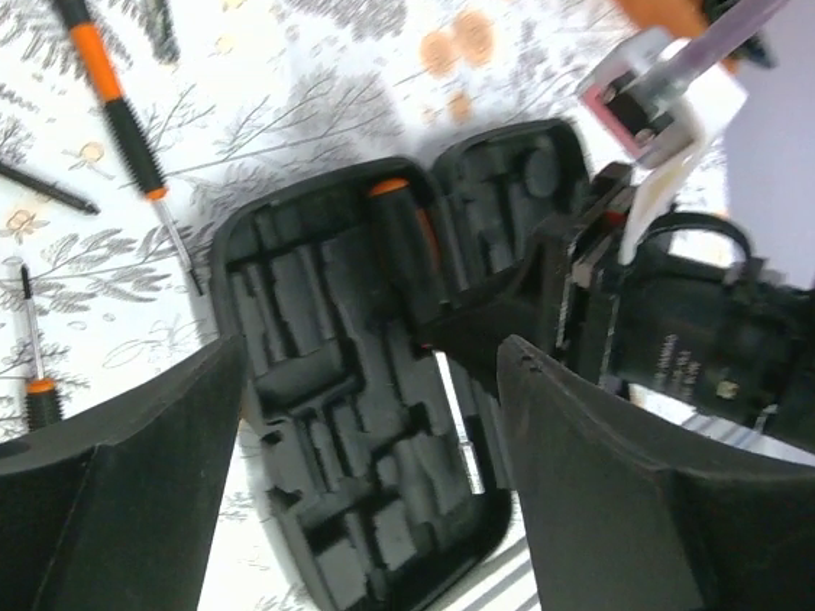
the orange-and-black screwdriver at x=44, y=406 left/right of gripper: Left
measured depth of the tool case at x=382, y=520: 31.0 cm
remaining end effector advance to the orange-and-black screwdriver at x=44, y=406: 2.4 cm
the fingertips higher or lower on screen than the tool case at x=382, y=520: Higher
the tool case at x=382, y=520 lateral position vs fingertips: 0.3 cm to the right
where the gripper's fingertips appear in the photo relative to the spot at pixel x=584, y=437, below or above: Above
